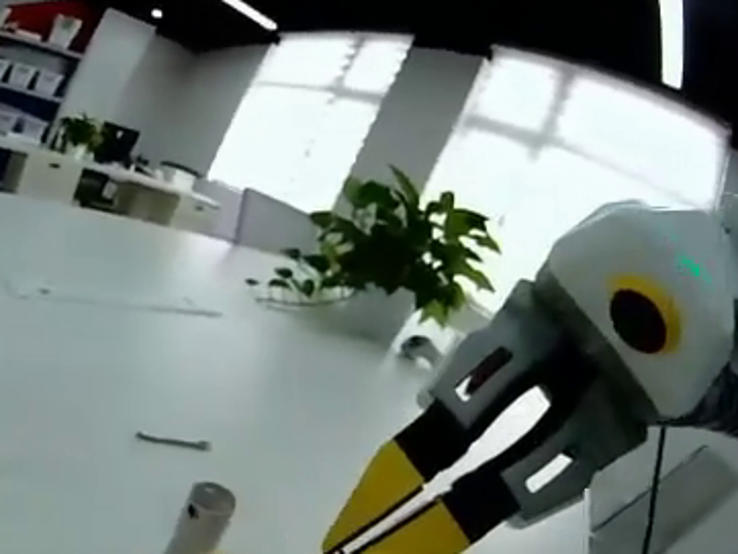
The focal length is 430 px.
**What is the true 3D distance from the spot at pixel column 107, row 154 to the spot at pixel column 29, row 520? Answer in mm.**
3629 millimetres

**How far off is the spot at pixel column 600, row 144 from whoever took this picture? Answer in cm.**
244.8 centimetres

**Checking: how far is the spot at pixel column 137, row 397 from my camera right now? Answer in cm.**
28.6 centimetres

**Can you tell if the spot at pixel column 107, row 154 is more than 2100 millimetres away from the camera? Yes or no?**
yes

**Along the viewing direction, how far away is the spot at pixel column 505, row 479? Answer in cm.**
13.8 centimetres

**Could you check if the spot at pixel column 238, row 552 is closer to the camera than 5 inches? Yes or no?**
no

